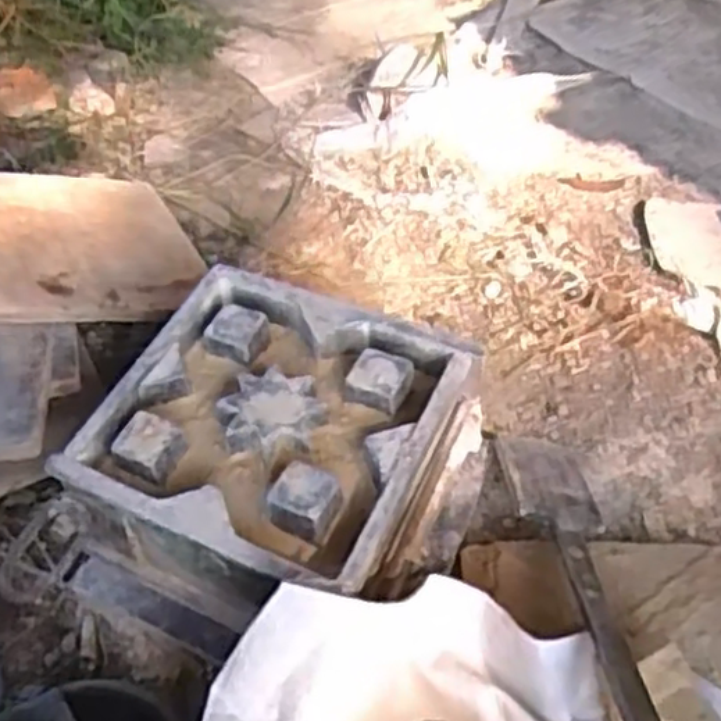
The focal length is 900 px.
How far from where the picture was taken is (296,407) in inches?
25.33

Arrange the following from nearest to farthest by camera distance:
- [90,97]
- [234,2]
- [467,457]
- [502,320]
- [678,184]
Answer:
[467,457] → [502,320] → [678,184] → [90,97] → [234,2]

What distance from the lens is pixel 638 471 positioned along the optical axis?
0.76 meters

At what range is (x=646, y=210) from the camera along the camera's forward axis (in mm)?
964

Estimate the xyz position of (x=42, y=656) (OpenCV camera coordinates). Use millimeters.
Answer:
(-237, 219, 673)

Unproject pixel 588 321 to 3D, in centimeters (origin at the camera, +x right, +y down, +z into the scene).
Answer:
(20.5, -3.9, 86.3)

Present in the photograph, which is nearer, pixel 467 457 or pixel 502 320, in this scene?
pixel 467 457

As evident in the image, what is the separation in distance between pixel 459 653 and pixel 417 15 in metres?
0.96

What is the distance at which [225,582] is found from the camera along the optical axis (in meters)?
0.64

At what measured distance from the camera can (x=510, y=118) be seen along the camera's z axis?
1095mm

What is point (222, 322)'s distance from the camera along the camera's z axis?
0.70 metres

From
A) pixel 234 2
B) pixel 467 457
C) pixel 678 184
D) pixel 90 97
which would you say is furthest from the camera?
pixel 234 2

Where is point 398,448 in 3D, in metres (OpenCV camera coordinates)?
(0.023, 0.057, 0.625)

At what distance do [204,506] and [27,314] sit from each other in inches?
11.36

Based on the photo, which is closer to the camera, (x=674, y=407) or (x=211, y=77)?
(x=674, y=407)

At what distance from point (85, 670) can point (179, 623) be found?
0.07m

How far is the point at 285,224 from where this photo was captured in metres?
0.99

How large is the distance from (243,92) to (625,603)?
2.552ft

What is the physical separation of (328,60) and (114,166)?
1.137ft

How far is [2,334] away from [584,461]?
51.1cm

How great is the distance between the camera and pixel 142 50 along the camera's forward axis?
1175 millimetres

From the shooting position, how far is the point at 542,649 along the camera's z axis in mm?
599

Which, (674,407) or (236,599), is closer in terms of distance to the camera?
(236,599)
